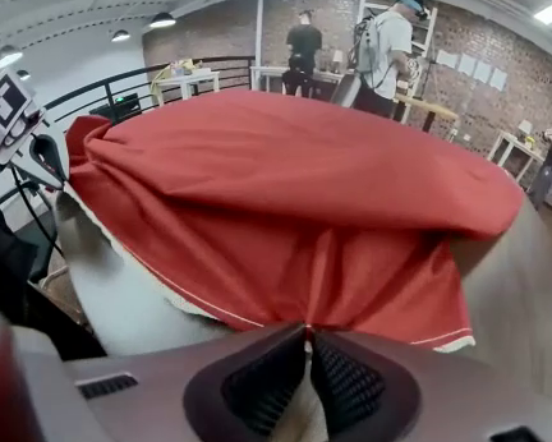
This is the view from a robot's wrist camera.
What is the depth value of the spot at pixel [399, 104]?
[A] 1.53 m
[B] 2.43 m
A
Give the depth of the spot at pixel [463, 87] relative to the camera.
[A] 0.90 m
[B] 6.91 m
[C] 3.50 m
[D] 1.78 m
D
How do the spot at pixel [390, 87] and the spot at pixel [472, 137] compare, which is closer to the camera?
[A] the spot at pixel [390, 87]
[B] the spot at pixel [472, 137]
A
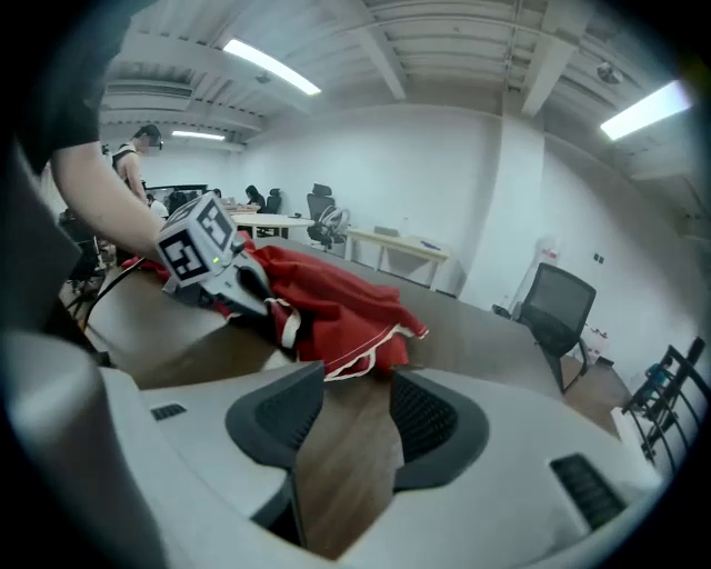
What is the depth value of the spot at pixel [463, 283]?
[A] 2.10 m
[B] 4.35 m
A
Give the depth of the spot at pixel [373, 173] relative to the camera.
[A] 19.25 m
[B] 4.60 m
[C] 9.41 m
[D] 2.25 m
D
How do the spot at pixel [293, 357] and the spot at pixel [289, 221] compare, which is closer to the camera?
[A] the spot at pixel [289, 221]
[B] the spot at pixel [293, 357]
B
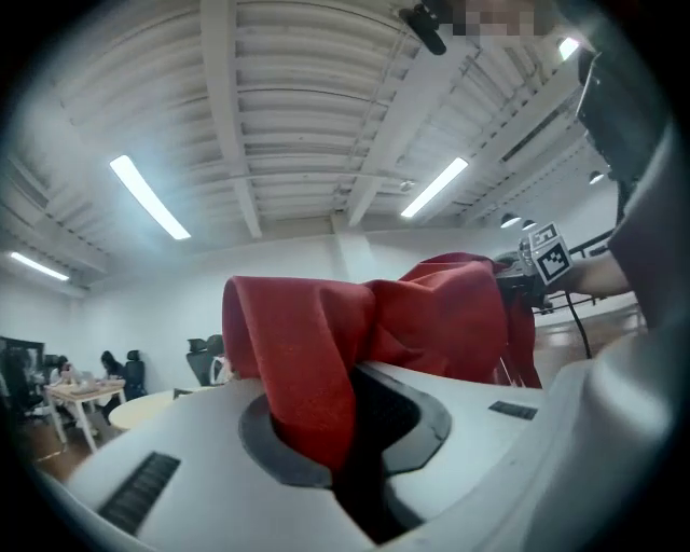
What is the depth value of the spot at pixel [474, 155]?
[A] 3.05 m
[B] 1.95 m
B
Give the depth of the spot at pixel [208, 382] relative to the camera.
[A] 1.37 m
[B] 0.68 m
A
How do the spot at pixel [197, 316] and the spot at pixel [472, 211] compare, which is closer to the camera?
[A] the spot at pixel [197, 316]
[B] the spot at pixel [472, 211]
A
